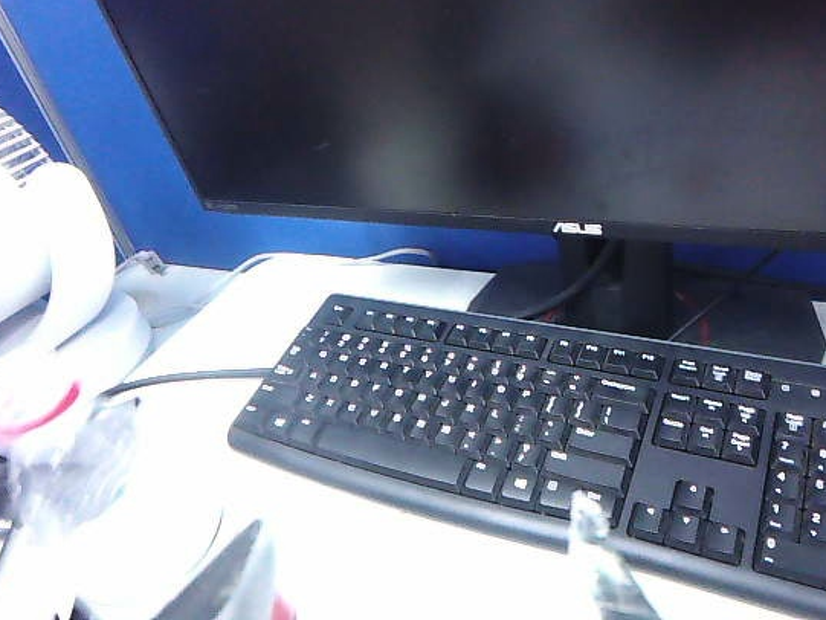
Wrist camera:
The monitor @ (492, 41) lies ahead of the gripper tips, along the gripper axis, by 11.8in.
Lining my fingers up with the monitor @ (492, 41) takes a sideways move of 0.2in right.
